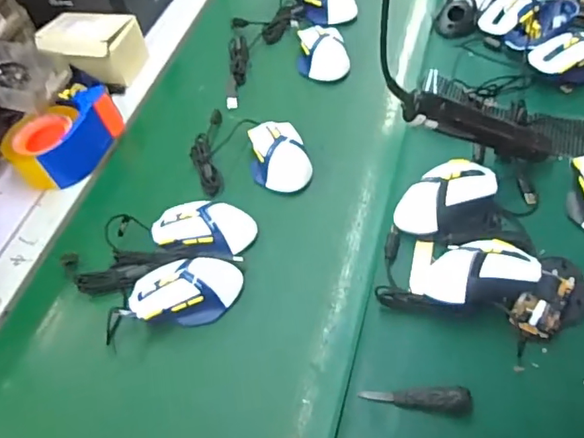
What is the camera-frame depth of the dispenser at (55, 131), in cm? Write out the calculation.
Edge pixels: (18, 173), (117, 106)
True size parallel to the image plane ≈ 16.0 cm
Apparent size = sqrt((117 - 18)^2 + (173 - 106)^2) = 120 px
Focal length ≈ 520 px
Distance = focal length * true size / apparent size = 520 * 16.0 / 120 = 69.3 cm
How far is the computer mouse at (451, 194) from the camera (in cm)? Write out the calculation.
Edge pixels: (392, 214), (498, 185)
True size parallel to the image plane ≈ 12.3 cm
Apparent size = sqrt((498 - 392)^2 + (214 - 185)^2) = 110 px
Distance = focal length * true size / apparent size = 520 * 12.3 / 110 = 58.1 cm
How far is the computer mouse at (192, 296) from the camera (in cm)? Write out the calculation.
Edge pixels: (131, 291), (241, 291)
True size parallel to the image plane ≈ 12.3 cm
Apparent size = 241 - 131 = 110 px
Distance = focal length * true size / apparent size = 520 * 12.3 / 110 = 58.1 cm
